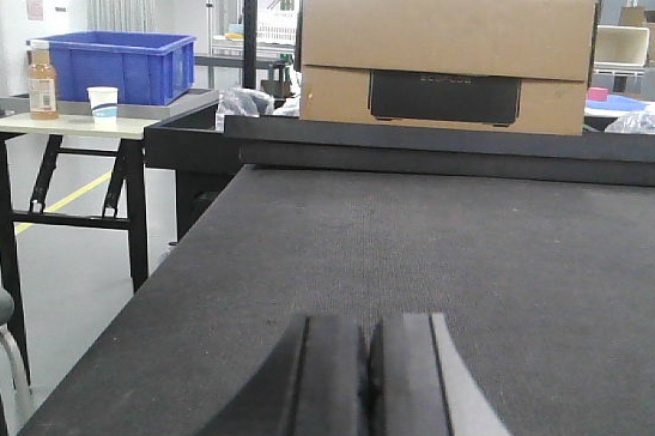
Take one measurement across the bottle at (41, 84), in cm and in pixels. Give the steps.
Real span: about 20.3 cm
Opposite edges: (39, 39), (44, 118)
Apparent span = sqrt((44 - 39)^2 + (118 - 39)^2) = 79 px
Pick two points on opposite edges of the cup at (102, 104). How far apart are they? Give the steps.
Real span: about 7.5 cm
Opposite edges: (102, 86), (102, 119)
Apparent span = 119 - 86 = 33 px
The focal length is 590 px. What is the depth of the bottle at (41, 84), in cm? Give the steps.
Distance from the camera = focal length * real span / apparent span = 590 * 20.3 / 79 = 151.6 cm
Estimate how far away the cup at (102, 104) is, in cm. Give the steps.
Distance from the camera = focal length * real span / apparent span = 590 * 7.5 / 33 = 134.1 cm
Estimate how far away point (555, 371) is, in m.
0.412
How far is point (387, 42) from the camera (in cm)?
93.8
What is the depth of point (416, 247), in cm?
64.3
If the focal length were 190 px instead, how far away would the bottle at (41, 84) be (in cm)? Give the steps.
Distance from the camera = focal length * real span / apparent span = 190 * 20.3 / 79 = 48.8 cm
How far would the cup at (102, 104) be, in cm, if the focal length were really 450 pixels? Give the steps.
Distance from the camera = focal length * real span / apparent span = 450 * 7.5 / 33 = 102.3 cm
